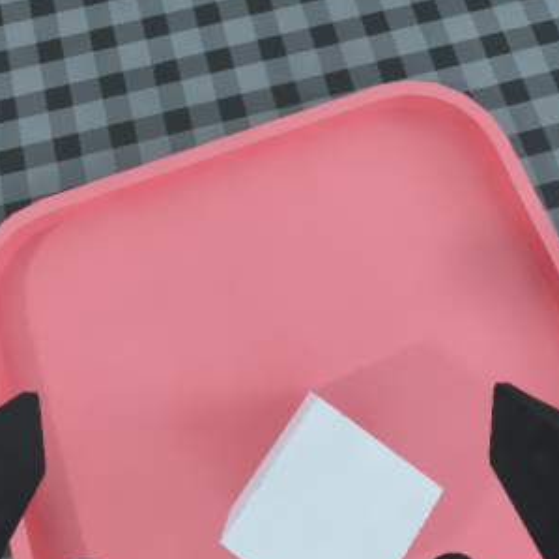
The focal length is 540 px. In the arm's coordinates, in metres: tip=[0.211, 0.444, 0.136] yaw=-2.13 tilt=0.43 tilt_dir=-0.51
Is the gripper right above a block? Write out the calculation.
Block: pixel (328, 501)
Where the gripper would land: (273, 400)
Error right in the image ≈ 0.016 m
Error up in the image ≈ -0.025 m
Image right, in the arm's axes = (cos(yaw), sin(yaw)) = (cos(-2.13), sin(-2.13)) = (-0.531, -0.848)
Image up, in the arm's axes = (-sin(yaw), cos(yaw)) = (0.848, -0.531)
Move = error right * image right + error up * image up = 0.016 * (-0.531, -0.848) + (-0.025) * (0.848, -0.531) = (-0.030, 0.000) m
Target = tip + move = (0.211, 0.444) + (-0.030, 0.000) = (0.181, 0.444) m
Length of the move = sqrt((-0.030)^2 + 0.000^2) = 0.030 m
Lined up (within 0.02 m)? 0.030 >= 0.02, so no
